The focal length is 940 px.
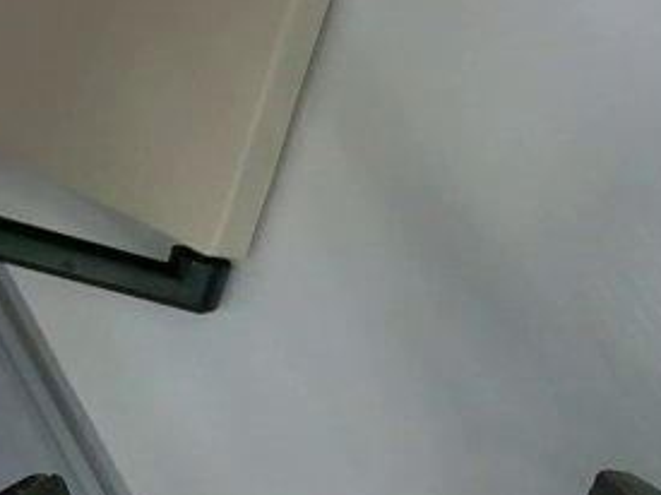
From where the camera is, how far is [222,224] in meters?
0.370

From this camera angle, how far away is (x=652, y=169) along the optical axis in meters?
0.319

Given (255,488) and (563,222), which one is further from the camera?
(255,488)

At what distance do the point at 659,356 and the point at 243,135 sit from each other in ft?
0.563

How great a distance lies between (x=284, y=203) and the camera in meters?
0.386

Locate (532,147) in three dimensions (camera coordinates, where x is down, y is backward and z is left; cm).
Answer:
(-3.4, -33.9, -7.1)

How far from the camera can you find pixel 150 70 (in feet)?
1.270

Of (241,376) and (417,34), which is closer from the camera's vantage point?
(417,34)

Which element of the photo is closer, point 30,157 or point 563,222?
point 563,222

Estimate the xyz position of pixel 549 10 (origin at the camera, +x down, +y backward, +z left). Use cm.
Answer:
(-8.0, -33.7, -7.5)

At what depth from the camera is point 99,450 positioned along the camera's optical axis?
0.453 m

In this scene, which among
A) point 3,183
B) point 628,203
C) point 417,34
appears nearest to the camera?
point 628,203

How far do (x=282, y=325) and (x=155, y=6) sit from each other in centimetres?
13.6

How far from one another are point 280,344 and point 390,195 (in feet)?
0.253

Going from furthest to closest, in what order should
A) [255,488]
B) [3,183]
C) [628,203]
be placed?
[3,183]
[255,488]
[628,203]

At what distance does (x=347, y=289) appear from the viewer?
37.3 centimetres

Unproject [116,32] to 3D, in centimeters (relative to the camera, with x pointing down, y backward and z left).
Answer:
(-8.6, -39.6, 8.7)

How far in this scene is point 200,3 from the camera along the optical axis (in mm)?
377

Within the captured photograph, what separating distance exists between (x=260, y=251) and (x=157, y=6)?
104 mm

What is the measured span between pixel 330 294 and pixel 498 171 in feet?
0.269

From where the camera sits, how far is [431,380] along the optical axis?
35.5cm

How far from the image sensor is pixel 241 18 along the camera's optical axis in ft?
1.207

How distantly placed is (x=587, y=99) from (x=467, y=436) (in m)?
0.127
